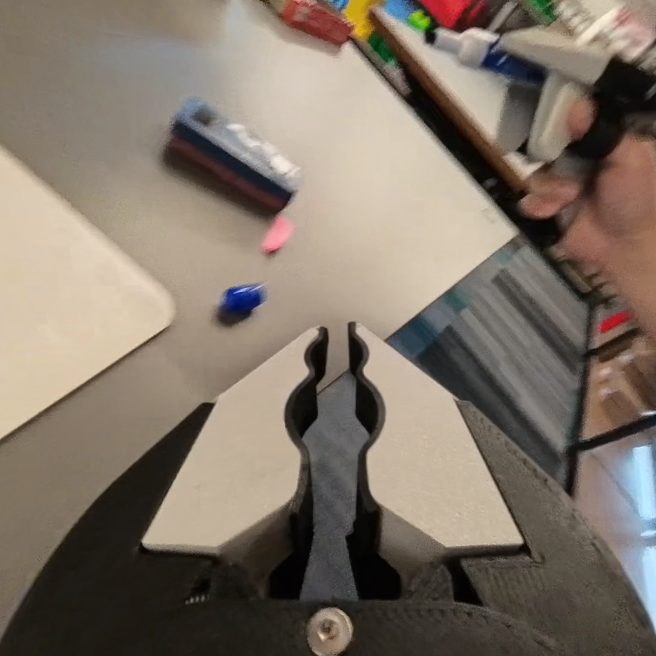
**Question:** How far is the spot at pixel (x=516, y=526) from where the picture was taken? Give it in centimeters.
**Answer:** about 6.3 centimeters

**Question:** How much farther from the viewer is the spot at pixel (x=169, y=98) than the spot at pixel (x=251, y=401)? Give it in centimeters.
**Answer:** about 29.3 centimeters

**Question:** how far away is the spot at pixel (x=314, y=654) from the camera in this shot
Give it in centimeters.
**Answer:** about 4.5 centimeters

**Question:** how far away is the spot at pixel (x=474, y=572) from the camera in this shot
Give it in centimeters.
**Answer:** about 5.6 centimeters

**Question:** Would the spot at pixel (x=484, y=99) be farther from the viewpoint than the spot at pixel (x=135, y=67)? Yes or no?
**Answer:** yes

